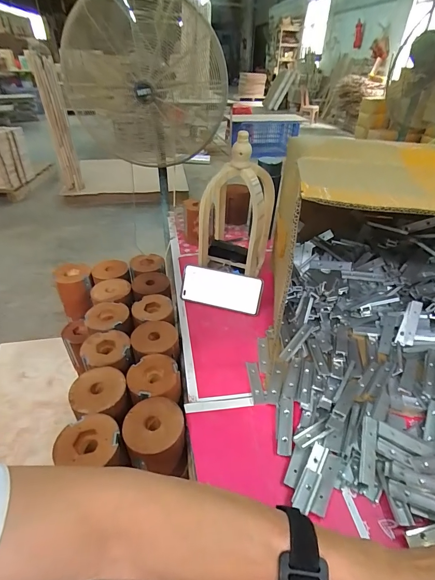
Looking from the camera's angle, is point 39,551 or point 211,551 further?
point 211,551

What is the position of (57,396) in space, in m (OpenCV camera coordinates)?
(-0.395, 0.263, 0.798)

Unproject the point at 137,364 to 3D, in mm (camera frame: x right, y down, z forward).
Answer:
(-124, 117, 501)

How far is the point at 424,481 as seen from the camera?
37.9 centimetres

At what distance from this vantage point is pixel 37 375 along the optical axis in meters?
0.842

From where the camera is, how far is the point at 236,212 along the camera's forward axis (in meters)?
0.943

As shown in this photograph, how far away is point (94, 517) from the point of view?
0.699 ft

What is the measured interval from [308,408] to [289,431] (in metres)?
0.047

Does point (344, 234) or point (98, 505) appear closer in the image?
point (98, 505)

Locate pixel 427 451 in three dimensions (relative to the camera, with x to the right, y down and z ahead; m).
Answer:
(0.273, 0.210, 0.417)

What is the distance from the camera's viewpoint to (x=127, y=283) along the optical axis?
0.676 metres

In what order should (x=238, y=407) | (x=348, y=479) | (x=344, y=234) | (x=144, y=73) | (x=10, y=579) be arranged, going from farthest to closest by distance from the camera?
(x=144, y=73), (x=344, y=234), (x=238, y=407), (x=348, y=479), (x=10, y=579)

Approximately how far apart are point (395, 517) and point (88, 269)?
678mm

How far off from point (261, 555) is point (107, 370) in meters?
0.335

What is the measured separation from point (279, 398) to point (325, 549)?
9.47 inches

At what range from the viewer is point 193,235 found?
2.742 ft

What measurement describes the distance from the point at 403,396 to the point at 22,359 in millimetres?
916

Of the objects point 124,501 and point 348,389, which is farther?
point 348,389

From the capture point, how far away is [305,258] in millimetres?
690

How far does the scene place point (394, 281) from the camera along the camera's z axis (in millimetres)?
604

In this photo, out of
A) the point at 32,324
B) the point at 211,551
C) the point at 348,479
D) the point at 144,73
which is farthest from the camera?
the point at 32,324

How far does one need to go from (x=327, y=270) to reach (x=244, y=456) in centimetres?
39.0

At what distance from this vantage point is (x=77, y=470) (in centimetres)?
23.6
